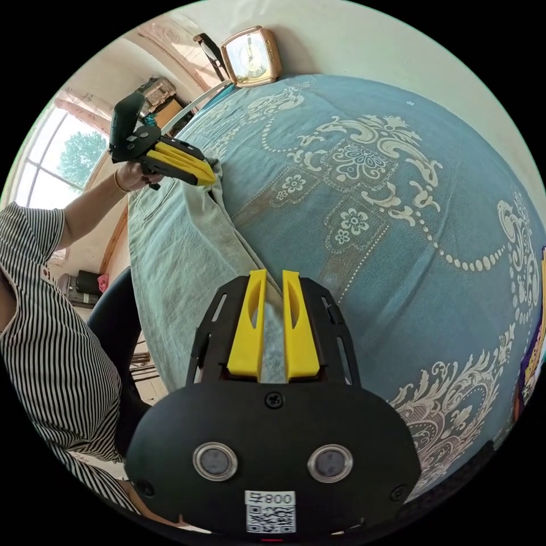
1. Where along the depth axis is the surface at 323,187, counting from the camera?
The estimated depth of the surface at 323,187 from the camera is 8.8 inches.
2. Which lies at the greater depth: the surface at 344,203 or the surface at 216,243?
Of the surface at 344,203 and the surface at 216,243, the camera is farther from the surface at 216,243.
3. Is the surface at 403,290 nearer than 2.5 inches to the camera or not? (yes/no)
no
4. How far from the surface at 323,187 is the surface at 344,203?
The Euclidean distance from the surface at 344,203 to the surface at 323,187 measures 1.8 inches.
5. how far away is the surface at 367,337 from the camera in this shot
The surface at 367,337 sits 6.4 inches from the camera.
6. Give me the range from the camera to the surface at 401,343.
The estimated depth of the surface at 401,343 from the camera is 5.7 inches.
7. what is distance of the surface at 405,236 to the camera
The z-distance from the camera to the surface at 405,236 is 6.5 inches.
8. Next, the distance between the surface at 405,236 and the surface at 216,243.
The distance of the surface at 405,236 from the surface at 216,243 is about 11.3 inches.
